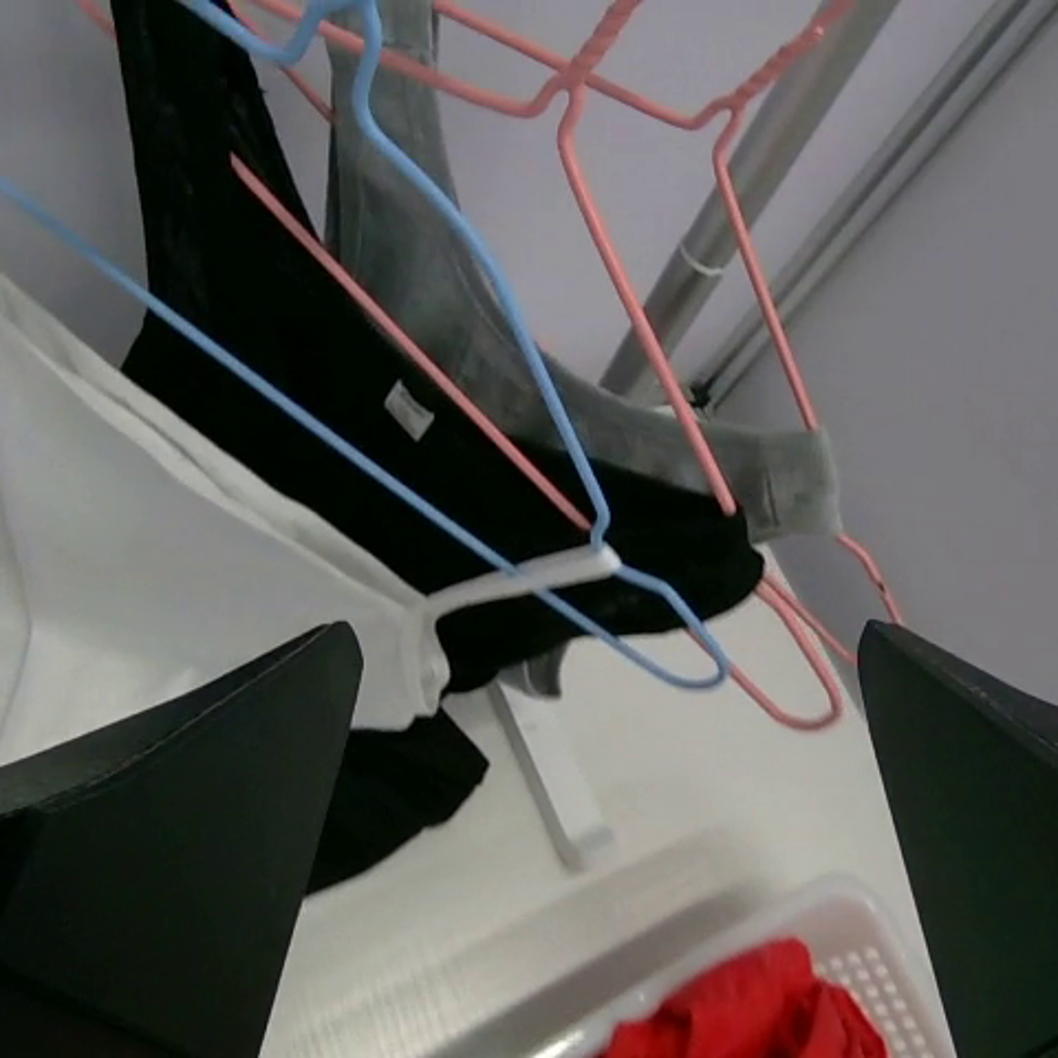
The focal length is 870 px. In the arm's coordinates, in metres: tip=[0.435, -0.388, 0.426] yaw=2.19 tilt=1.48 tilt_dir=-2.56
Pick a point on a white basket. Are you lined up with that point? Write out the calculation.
White basket: at (834, 915)
Spot straight below the gripper: (297, 961)
Offset right in the image ≈ 0.292 m
Offset up in the image ≈ 0.032 m
Image right, in the arm's axes = (cos(yaw), sin(yaw)) = (cos(2.19), sin(2.19)) = (-0.580, 0.814)
Image up, in the arm's axes = (-sin(yaw), cos(yaw)) = (-0.814, -0.580)
Move = offset right · image right + offset up · image up = 0.292 · (-0.580, 0.814) + 0.032 · (-0.814, -0.580) = (-0.195, 0.219) m
New position = tip + move = (0.435, -0.388) + (-0.195, 0.219) = (0.240, -0.169) m
Length of the move = √((-0.195)² + 0.219²) = 0.293 m
Lined up (within 0.02 m)? 0.293 ≥ 0.02, so no
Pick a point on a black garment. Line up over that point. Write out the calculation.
Black garment: at (225, 263)
Spot straight below the gripper: (297, 961)
Offset right in the image ≈ -0.105 m
Offset up in the image ≈ 0.218 m
Image right, in the arm's axes = (cos(yaw), sin(yaw)) = (cos(2.19), sin(2.19)) = (-0.580, 0.814)
Image up, in the arm's axes = (-sin(yaw), cos(yaw)) = (-0.814, -0.580)
Move = offset right · image right + offset up · image up = -0.105 · (-0.580, 0.814) + 0.218 · (-0.814, -0.580) = (-0.117, -0.212) m
New position = tip + move = (0.435, -0.388) + (-0.117, -0.212) = (0.318, -0.600) m
Length of the move = √((-0.117)² + (-0.212)²) = 0.242 m
Lined up already (within 0.02 m)? 0.242 ≥ 0.02, so no
